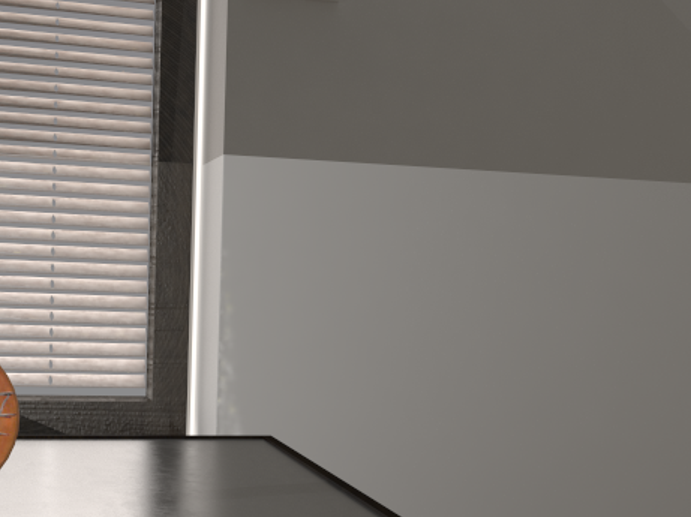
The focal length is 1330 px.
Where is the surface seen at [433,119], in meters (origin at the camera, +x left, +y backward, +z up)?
(-0.19, -2.84, 0.29)

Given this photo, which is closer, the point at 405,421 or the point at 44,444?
the point at 44,444

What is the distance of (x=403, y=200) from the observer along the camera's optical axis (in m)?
2.82

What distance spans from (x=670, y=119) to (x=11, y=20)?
1.44 metres

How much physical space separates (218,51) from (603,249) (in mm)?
933

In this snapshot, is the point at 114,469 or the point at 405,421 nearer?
the point at 114,469

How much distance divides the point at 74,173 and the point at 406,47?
770 mm

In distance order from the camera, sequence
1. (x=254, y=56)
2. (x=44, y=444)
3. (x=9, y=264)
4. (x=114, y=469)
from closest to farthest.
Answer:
(x=114, y=469) < (x=44, y=444) < (x=254, y=56) < (x=9, y=264)

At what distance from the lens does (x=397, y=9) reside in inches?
111

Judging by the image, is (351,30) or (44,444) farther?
(351,30)

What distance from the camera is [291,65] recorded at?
9.09 ft

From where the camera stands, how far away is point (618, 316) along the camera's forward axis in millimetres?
2944

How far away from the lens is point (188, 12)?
299cm

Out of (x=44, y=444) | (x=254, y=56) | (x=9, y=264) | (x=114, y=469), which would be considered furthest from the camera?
(x=9, y=264)

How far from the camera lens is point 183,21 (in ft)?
9.80

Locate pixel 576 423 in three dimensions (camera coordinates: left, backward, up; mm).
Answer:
(-514, -2919, -366)

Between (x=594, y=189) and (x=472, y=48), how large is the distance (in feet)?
1.34

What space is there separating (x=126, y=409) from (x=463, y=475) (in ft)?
2.47

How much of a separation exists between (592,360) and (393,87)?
0.74 metres

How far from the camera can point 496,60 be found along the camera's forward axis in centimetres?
288

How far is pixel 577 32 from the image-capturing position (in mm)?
2924

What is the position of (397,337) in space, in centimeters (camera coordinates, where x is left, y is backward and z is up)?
(-11, -282, -17)

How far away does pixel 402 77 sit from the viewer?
111 inches
